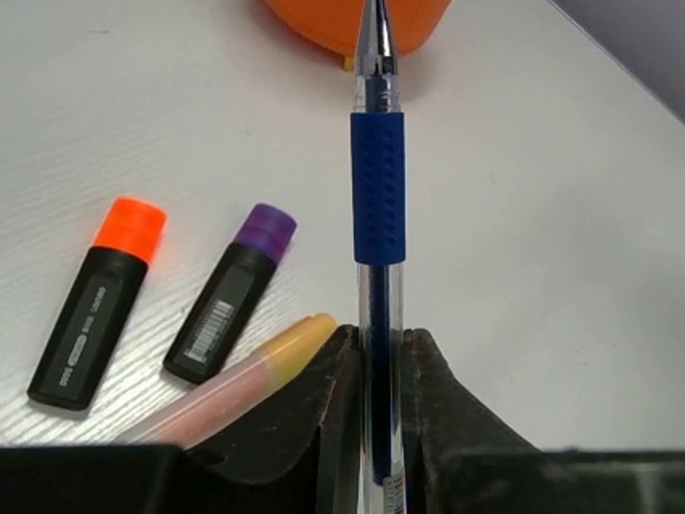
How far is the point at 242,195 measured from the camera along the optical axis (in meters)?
0.37

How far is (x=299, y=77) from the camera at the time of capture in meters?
0.44

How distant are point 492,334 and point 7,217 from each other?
0.26 meters

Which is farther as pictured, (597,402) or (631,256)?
(631,256)

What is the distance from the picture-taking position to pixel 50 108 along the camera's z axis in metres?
0.36

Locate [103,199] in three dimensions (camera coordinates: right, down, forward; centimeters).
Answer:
(-12.1, -2.9, 33.4)

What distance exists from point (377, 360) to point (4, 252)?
23.5cm

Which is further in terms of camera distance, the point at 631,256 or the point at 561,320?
the point at 631,256

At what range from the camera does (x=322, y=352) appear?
0.413 ft

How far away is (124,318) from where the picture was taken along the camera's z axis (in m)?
0.29

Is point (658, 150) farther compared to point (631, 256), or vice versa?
point (658, 150)

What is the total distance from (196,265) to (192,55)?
16.2 centimetres

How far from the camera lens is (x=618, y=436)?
0.36m

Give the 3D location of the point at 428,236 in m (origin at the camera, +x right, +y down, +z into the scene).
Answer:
(0.055, -0.013, 0.398)

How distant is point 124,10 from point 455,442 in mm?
416

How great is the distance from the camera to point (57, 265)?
0.30m

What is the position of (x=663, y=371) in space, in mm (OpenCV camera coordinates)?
(215, 77, 400)

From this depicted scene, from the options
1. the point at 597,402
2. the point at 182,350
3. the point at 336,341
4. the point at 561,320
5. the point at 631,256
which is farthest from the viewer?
the point at 631,256

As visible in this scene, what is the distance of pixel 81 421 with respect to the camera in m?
0.27

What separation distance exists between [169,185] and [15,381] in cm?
12.9

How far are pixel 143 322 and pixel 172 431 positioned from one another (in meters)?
0.06

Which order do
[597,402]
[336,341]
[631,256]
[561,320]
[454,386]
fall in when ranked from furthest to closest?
[631,256] → [561,320] → [597,402] → [336,341] → [454,386]

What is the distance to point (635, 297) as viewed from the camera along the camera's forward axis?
1.422 feet
